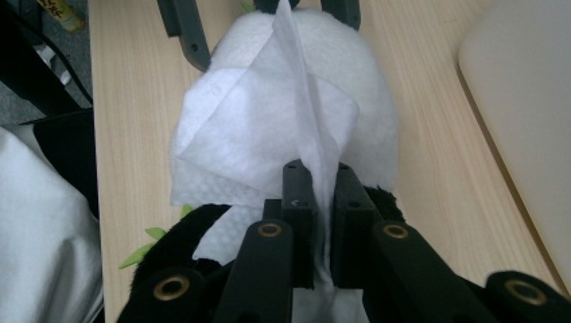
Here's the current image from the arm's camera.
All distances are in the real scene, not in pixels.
Distance, pixel <412, 124> to pixel <474, 97>?
About 5.4 cm.
Distance, pixel <544, 195> to the white wipe located at <256, 127>?
About 21.0 cm.
Distance, pixel <427, 203> to pixel <89, 176>?
About 33.9 cm.
Distance, pixel <125, 240> to pixel <136, 116>?
About 10.0 cm.
How far is the white wipe located at <256, 127> from me, looking through this camera?
About 10.6 cm.
Camera distance of pixel <474, 97>?
About 23.8 cm.
